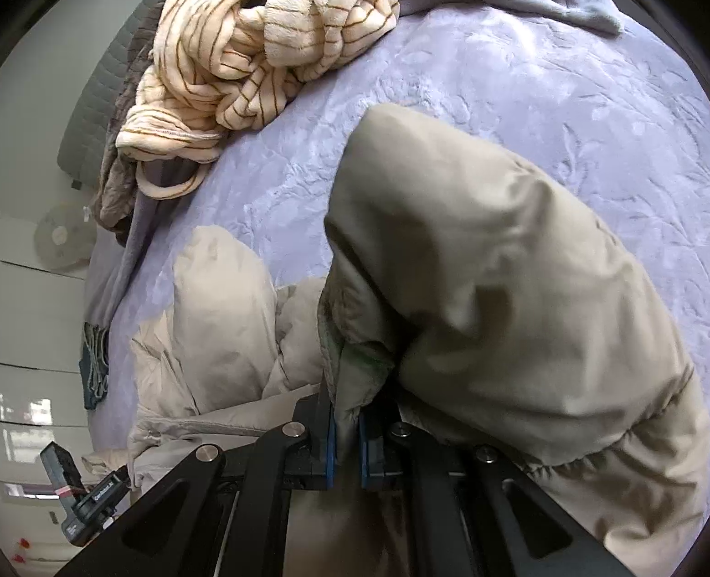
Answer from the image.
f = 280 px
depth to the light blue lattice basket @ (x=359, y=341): No light blue lattice basket visible
